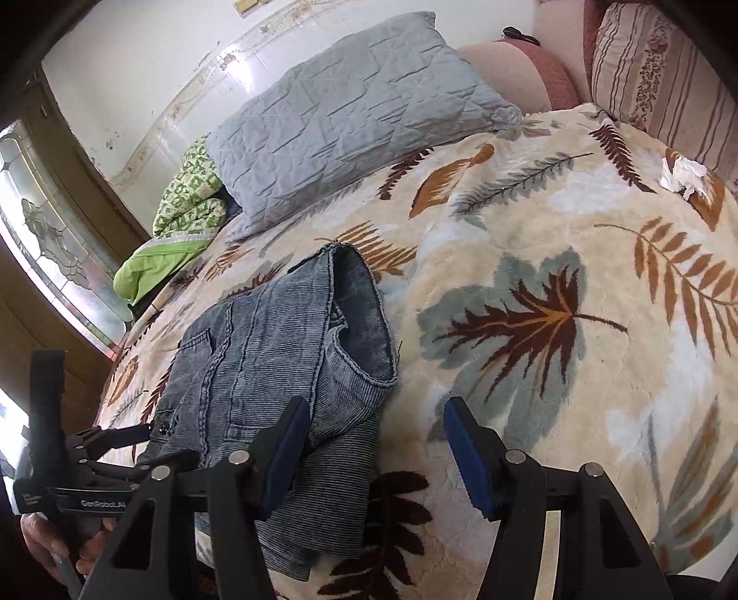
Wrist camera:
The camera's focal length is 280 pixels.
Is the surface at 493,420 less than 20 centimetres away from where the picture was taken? yes
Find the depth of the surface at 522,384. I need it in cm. 13.8 centimetres
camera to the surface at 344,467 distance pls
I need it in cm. 13.3 centimetres
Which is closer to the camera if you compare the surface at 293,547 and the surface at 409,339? the surface at 293,547
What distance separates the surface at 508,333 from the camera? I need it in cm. 16.1 centimetres
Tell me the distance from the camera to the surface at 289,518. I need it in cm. 11.8 centimetres
